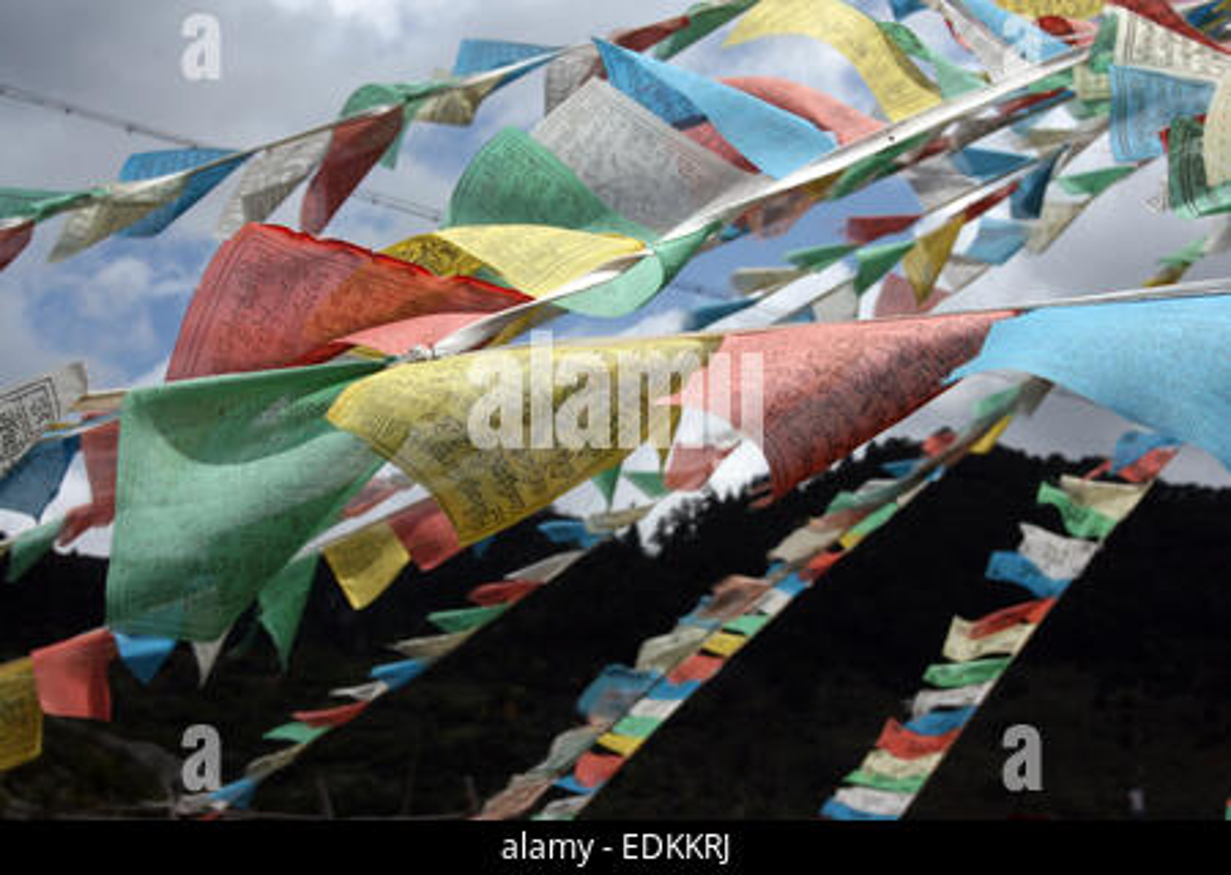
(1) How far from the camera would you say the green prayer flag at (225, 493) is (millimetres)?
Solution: 1324
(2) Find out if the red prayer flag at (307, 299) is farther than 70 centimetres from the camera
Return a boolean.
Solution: true
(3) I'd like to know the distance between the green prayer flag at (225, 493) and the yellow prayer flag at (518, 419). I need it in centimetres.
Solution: 23.0
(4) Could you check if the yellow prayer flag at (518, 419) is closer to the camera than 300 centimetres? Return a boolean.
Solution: true
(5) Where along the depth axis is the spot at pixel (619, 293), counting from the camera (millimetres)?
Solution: 1432
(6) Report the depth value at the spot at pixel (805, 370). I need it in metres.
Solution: 1.369
